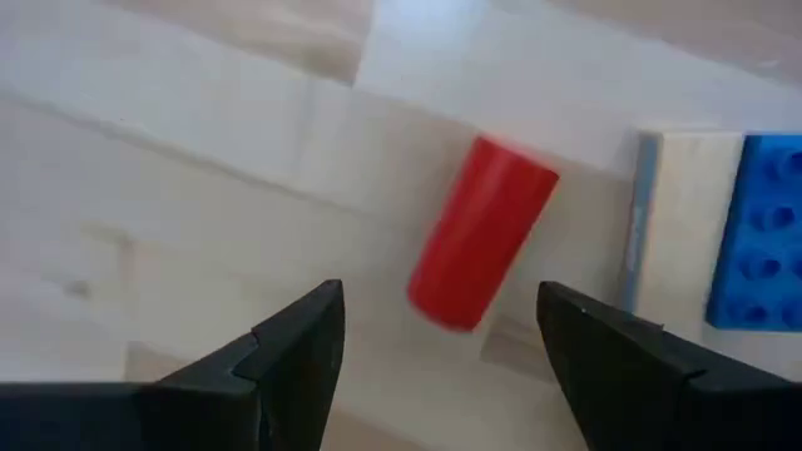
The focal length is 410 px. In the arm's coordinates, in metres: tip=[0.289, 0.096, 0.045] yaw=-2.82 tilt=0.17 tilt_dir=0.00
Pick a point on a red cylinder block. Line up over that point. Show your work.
Red cylinder block: pixel (483, 234)
Spot straight below the gripper: (452, 258)
Gap right in the image ≈ 0.009 m
Gap up in the image ≈ 0.009 m
Image right, in the arm's axes = (cos(yaw), sin(yaw)) = (cos(-2.82), sin(-2.82)) = (-0.949, -0.316)
Image up, in the arm's axes = (-sin(yaw), cos(yaw)) = (0.316, -0.949)
Move = gap right × image right + gap up × image up = 0.009 × (-0.949, -0.316) + 0.009 × (0.316, -0.949) = (-0.006, -0.011) m
Target = tip + move = (0.289, 0.096) + (-0.006, -0.011) = (0.283, 0.085) m
Distance to move = √((-0.006)² + (-0.011)²) = 0.013 m
Lined up already (within 0.02 m)? 0.013 < 0.02, so yes
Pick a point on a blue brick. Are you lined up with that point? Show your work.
Blue brick: pixel (758, 232)
Spot straight below the gripper: (452, 258)
Gap right in the image ≈ 0.095 m
Gap up in the image ≈ 0.011 m
Image right, in the arm's axes = (cos(yaw), sin(yaw)) = (cos(-2.82), sin(-2.82)) = (-0.949, -0.316)
Image up, in the arm's axes = (-sin(yaw), cos(yaw)) = (0.316, -0.949)
Move = gap right × image right + gap up × image up = 0.095 × (-0.949, -0.316) + 0.011 × (0.316, -0.949) = (-0.087, -0.040) m
Target = tip + move = (0.289, 0.096) + (-0.087, -0.040) = (0.202, 0.056) m
Distance to move = √((-0.087)² + (-0.040)²) = 0.096 m
Lined up (within 0.02 m)? 0.096 ≥ 0.02, so no
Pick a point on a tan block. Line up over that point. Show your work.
Tan block: pixel (678, 226)
Spot straight below the gripper: (452, 258)
Gap right in the image ≈ 0.073 m
Gap up in the image ≈ 0.011 m
Image right, in the arm's axes = (cos(yaw), sin(yaw)) = (cos(-2.82), sin(-2.82)) = (-0.949, -0.316)
Image up, in the arm's axes = (-sin(yaw), cos(yaw)) = (0.316, -0.949)
Move = gap right × image right + gap up × image up = 0.073 × (-0.949, -0.316) + 0.011 × (0.316, -0.949) = (-0.066, -0.034) m
Target = tip + move = (0.289, 0.096) + (-0.066, -0.034) = (0.223, 0.062) m
Distance to move = √((-0.066)² + (-0.034)²) = 0.074 m
Lined up already (within 0.02 m)? 0.074 ≥ 0.02, so no
